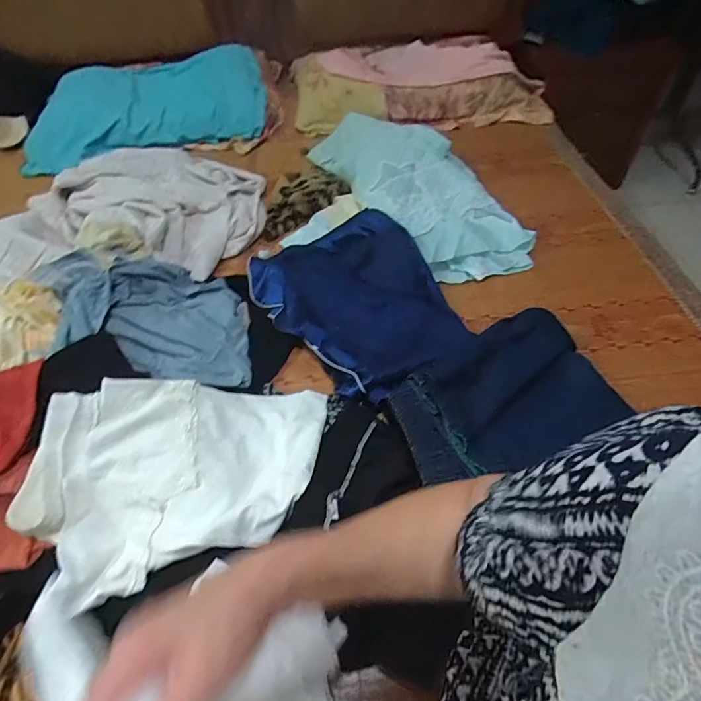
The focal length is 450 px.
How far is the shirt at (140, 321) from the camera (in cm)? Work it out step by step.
Edges: (30, 277), (248, 310)
Physical size ≈ 36.4 cm
Size in the image = √((248 - 30)² + (310 - 277)²) = 220 px
Distance = focal length × physical size / size in the image = 450 × 36.4 / 220 = 74.5 cm
